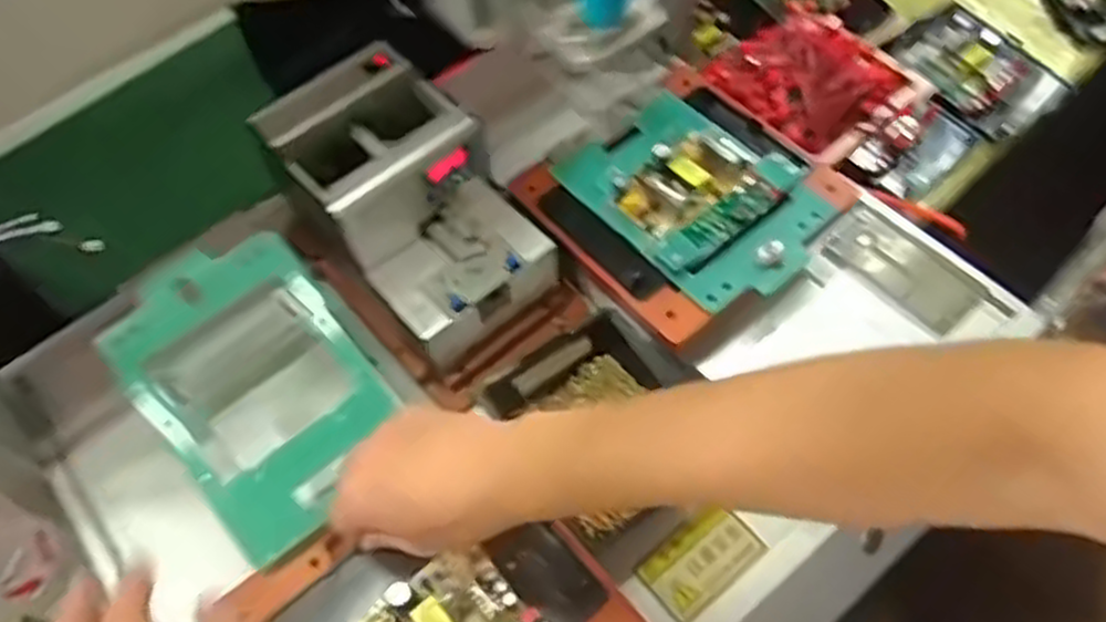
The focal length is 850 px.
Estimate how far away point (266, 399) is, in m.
0.55
